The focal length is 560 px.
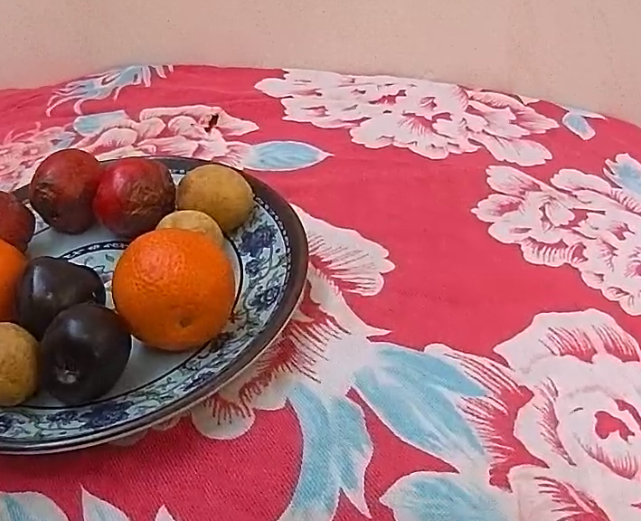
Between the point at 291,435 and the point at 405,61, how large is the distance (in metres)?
0.281

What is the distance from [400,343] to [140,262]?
3.15 inches

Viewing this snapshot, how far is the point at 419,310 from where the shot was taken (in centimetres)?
18.0

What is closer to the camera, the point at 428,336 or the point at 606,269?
the point at 428,336

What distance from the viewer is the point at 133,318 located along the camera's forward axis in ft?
0.480

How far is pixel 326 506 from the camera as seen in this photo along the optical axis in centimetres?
12.3

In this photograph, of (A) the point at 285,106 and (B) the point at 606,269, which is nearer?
(B) the point at 606,269

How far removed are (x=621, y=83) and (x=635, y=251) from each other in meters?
0.179

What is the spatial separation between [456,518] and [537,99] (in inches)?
12.11

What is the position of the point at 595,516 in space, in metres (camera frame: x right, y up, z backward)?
(0.073, -0.061, -0.120)

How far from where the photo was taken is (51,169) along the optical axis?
0.194m

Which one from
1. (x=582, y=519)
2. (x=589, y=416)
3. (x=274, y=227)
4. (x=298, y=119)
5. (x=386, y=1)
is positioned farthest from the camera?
(x=386, y=1)

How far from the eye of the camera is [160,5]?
0.332m

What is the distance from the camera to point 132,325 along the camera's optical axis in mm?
148

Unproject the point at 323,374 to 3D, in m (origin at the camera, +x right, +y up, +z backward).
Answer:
(0.001, -0.033, -0.157)

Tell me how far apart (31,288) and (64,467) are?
5.4 centimetres

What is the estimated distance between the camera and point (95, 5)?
33.0 cm

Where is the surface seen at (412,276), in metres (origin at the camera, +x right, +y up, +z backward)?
(0.032, -0.005, -0.194)

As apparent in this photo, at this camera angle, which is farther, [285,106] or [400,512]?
[285,106]

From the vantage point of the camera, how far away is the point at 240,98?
1.044ft

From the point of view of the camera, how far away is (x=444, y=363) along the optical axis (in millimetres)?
162

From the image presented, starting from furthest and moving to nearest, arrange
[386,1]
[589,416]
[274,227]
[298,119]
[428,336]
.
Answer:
1. [386,1]
2. [298,119]
3. [274,227]
4. [428,336]
5. [589,416]
